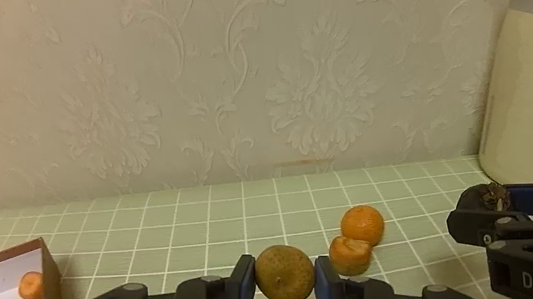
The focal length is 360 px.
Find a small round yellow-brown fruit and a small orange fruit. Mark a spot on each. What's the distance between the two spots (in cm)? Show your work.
Small round yellow-brown fruit: pixel (285, 279), depth: about 14.0 cm
Small orange fruit: pixel (362, 221), depth: about 30.7 cm
Offset in the image plane: about 6.6 cm
Depth offset = 30.7 - 14.0 = 16.7 cm
Total distance = sqrt(offset in the image plane^2 + depth offset^2) = sqrt(6.6^2 + 16.7^2) = 18.0 cm
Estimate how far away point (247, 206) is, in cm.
38.4
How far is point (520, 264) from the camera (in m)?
0.10
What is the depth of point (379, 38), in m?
0.39
